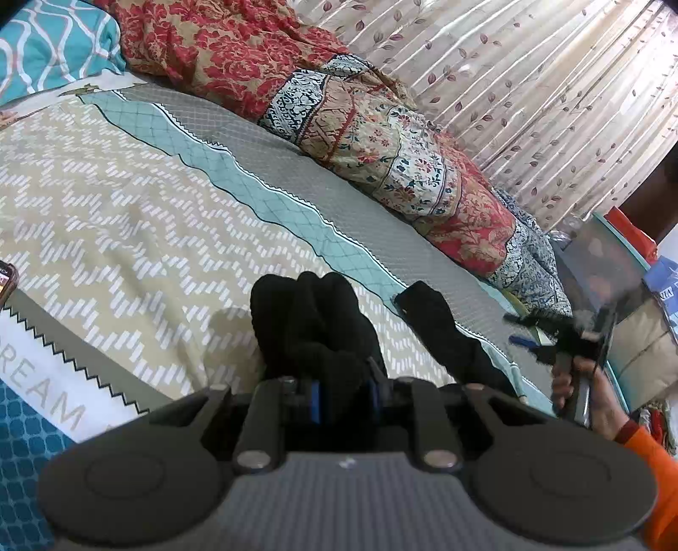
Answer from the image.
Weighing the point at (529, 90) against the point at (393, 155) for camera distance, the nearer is the point at (393, 155).
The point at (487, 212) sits 68.0 cm from the camera.
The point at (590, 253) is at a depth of 116.8 cm.
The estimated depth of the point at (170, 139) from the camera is 34.1 cm.
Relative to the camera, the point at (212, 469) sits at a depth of 5.3 cm.
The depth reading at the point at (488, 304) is 69.9 cm.
